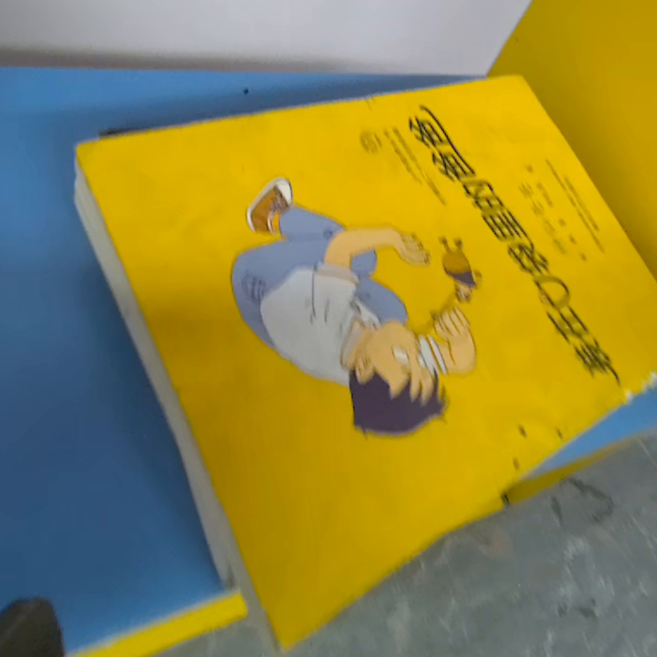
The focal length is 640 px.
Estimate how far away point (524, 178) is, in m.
0.281
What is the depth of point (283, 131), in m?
0.239
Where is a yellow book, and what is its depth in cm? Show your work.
Pixel: (390, 297)
Endpoints: (239, 118), (489, 507)
Size in pixels = sqrt((489 - 239)^2 + (507 - 118)^2) = 462 px
Physical size: about 15.3 cm
Distance from the camera = focal length * physical size / size in pixels = 640 * 15.3 / 462 = 21.2 cm
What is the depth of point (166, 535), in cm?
19.1
